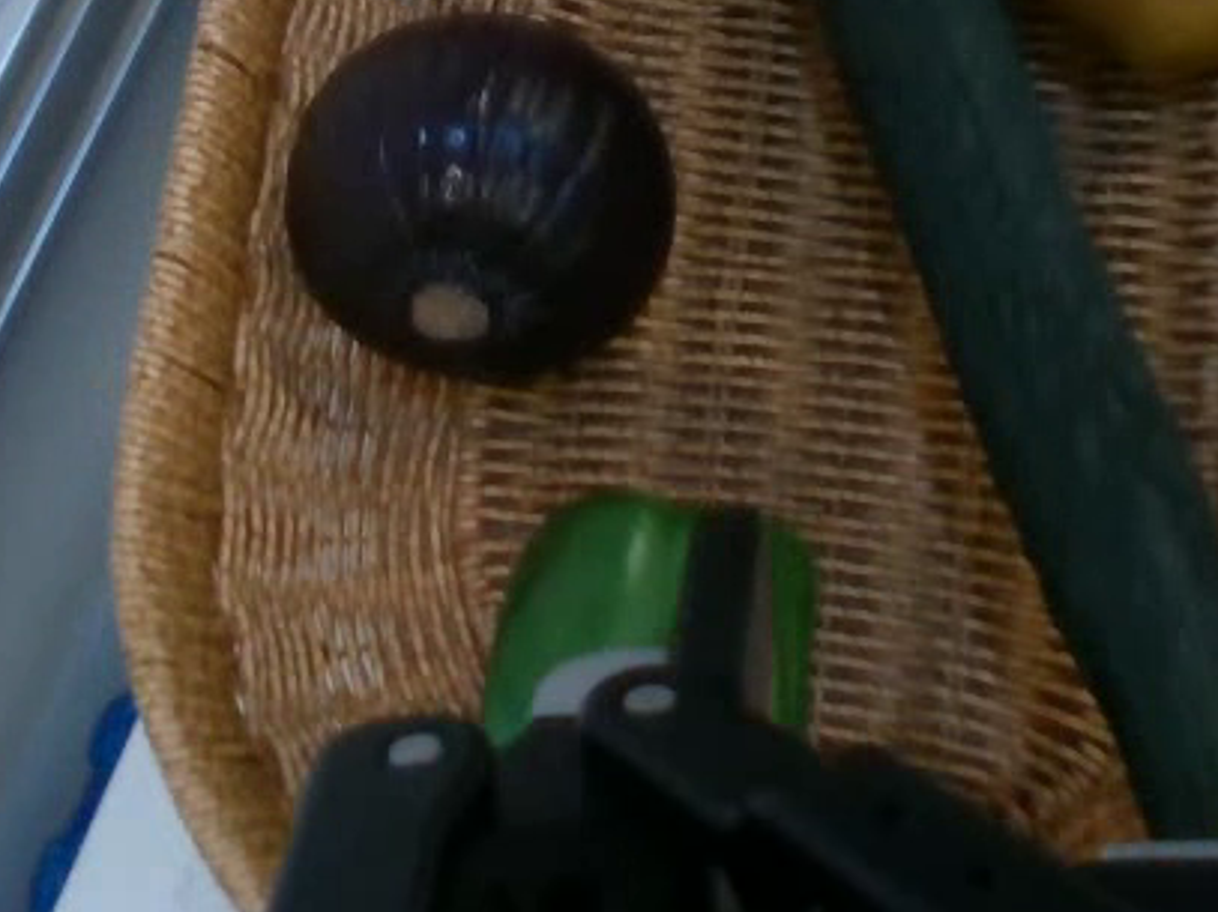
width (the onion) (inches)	3
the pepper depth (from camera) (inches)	13
